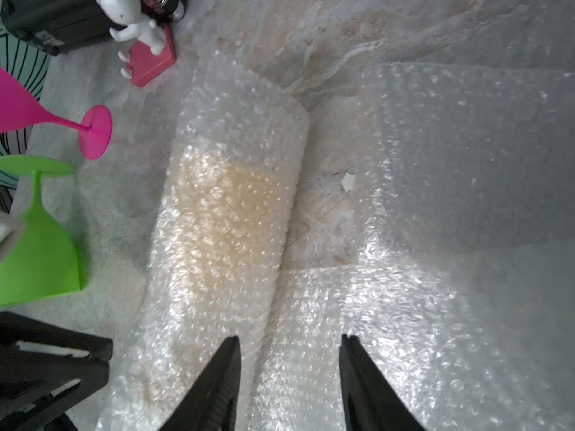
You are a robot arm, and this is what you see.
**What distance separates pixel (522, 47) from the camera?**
around 16.3 centimeters

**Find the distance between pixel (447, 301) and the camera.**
around 16.7 centimeters

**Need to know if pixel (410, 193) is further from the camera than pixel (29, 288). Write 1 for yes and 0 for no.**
0

